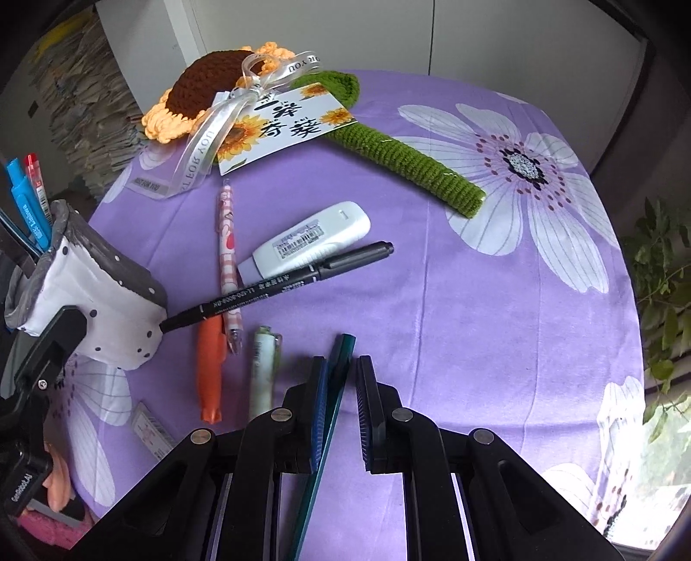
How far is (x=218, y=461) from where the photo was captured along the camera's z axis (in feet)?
0.204

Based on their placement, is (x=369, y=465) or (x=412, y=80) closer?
(x=369, y=465)

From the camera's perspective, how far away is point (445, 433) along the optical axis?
0.242 ft

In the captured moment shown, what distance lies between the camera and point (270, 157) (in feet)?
0.655

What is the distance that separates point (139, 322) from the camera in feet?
0.388

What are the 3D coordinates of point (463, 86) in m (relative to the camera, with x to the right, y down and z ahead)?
(0.169, -0.295, 0.260)

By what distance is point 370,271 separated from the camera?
0.487ft

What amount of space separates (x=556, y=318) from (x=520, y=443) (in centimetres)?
8.0

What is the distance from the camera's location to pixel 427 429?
71mm

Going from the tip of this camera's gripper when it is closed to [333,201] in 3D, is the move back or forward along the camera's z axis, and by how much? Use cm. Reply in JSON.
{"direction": "forward", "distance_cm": 4.3}

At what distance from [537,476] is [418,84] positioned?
38.8 centimetres

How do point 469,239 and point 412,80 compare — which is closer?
point 469,239

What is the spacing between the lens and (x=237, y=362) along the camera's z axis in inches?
5.15

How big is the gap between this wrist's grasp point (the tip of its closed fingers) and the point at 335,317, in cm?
2.7

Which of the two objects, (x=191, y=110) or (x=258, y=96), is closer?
(x=258, y=96)

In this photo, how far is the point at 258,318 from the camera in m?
0.141

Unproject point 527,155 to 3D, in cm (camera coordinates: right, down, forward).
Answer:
(18.3, -13.9, 19.1)

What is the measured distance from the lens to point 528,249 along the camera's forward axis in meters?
0.149

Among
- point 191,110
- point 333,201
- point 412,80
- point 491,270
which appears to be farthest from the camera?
point 412,80

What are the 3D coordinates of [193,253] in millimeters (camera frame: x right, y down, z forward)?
(-105, -29, 163)

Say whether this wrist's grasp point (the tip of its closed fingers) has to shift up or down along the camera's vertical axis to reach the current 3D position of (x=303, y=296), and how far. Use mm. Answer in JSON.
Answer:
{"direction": "up", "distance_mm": 36}

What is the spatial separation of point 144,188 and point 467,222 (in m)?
0.306

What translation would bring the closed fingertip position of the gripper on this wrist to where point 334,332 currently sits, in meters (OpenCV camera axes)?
(-0.006, -0.018, 0.006)

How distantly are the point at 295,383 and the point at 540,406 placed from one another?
13.4 centimetres

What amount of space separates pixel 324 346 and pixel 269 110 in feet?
0.662

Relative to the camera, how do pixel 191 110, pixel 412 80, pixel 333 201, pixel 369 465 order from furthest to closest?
1. pixel 412 80
2. pixel 191 110
3. pixel 333 201
4. pixel 369 465

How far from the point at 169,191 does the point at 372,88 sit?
0.843 ft
